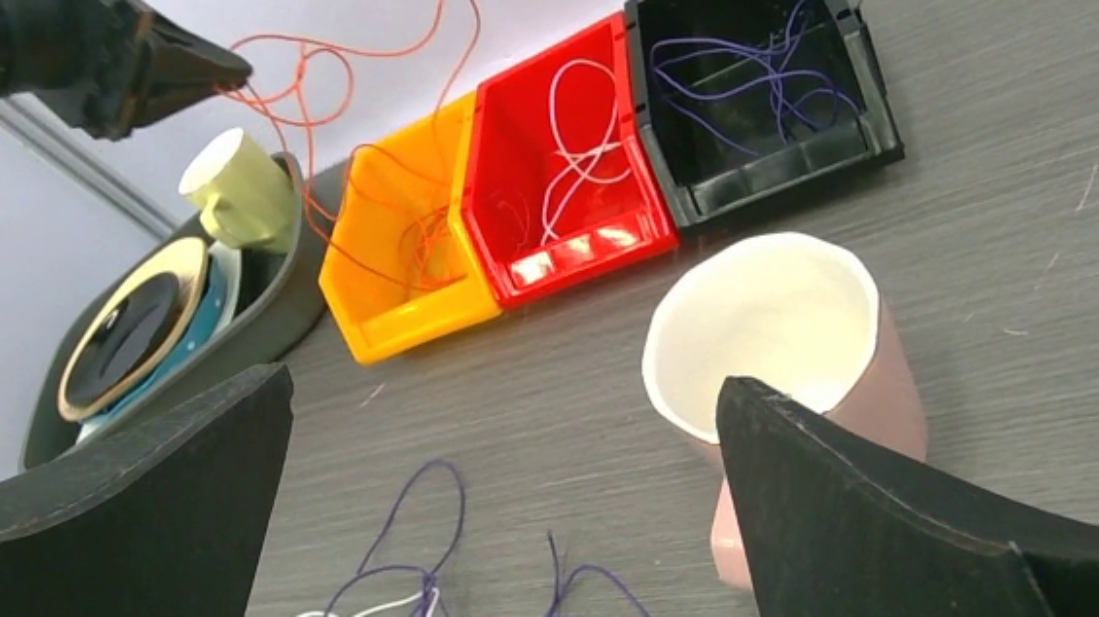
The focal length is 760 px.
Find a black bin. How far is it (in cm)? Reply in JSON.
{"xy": [747, 143], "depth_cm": 47.5}
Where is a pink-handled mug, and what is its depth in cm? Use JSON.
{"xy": [780, 308], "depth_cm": 28.6}
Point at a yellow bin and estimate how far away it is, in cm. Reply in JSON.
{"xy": [405, 283], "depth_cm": 59.0}
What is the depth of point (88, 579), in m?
0.081
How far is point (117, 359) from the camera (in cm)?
68.5
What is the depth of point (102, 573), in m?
0.083
